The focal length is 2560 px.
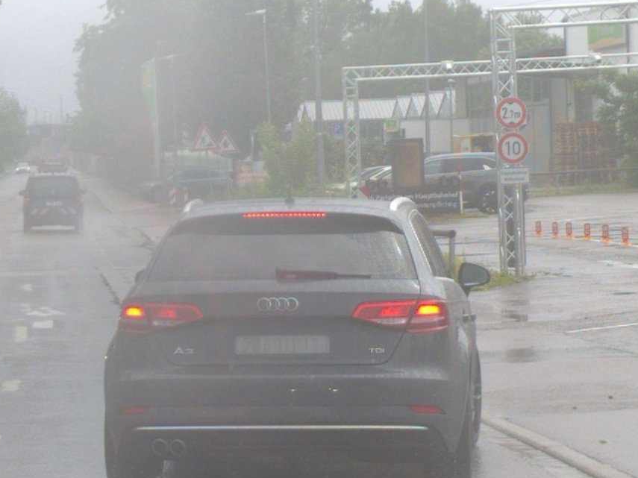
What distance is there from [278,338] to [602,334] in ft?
40.9

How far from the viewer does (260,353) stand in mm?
11473

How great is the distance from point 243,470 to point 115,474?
582 mm

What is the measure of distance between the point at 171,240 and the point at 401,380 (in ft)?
3.91

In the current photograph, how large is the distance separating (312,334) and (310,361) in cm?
17

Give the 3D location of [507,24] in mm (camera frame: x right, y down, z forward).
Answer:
(2462, -2782, 33536)

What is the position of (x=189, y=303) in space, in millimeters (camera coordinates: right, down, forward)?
(-571, 281, 11320)

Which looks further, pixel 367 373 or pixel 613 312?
pixel 613 312

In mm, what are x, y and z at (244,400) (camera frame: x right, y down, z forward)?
(-329, 709, 11274)

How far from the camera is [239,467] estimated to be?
11437mm

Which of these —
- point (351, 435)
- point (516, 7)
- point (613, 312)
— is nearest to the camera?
point (351, 435)

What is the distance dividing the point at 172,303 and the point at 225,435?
2.06 ft

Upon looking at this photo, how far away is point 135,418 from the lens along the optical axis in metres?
11.4

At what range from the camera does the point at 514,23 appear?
33.6 m

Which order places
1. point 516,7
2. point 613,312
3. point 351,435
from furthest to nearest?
point 516,7, point 613,312, point 351,435

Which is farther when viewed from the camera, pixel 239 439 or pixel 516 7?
pixel 516 7

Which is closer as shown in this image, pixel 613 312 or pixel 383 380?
pixel 383 380

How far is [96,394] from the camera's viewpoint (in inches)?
445

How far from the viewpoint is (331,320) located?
1128 cm

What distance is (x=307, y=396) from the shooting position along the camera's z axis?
36.6 ft

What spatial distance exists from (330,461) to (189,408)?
2.29 feet

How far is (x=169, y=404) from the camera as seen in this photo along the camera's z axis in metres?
11.3

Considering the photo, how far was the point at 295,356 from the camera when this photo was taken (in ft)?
37.0
